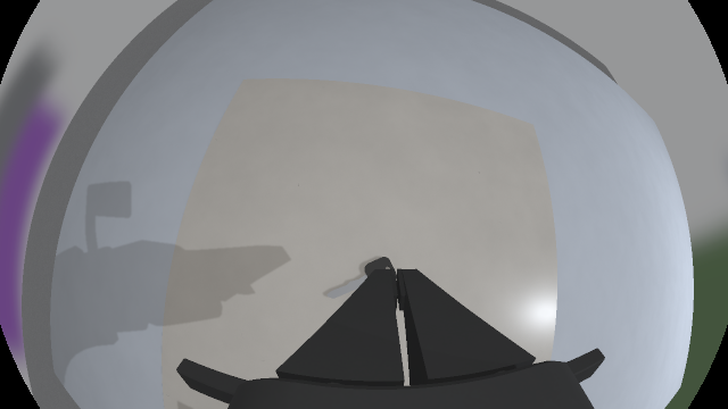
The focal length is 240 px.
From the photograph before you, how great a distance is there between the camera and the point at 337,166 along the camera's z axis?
190 mm

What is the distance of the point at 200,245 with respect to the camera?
0.161m

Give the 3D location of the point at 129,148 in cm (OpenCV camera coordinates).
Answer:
(-29.5, -7.1, 18.9)

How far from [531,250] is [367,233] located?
0.488 ft

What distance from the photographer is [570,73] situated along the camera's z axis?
0.988ft

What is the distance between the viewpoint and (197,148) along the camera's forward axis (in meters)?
0.192

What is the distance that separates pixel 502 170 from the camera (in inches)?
7.86

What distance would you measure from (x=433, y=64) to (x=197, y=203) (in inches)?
11.66

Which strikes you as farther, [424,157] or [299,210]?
[424,157]

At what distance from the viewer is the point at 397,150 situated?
199mm

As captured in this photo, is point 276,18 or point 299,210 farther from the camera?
point 276,18

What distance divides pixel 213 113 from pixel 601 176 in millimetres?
497

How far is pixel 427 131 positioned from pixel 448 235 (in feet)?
0.321

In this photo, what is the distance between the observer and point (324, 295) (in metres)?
0.156

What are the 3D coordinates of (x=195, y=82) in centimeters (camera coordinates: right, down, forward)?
(-21.8, -15.8, 22.5)

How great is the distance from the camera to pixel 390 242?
0.172m

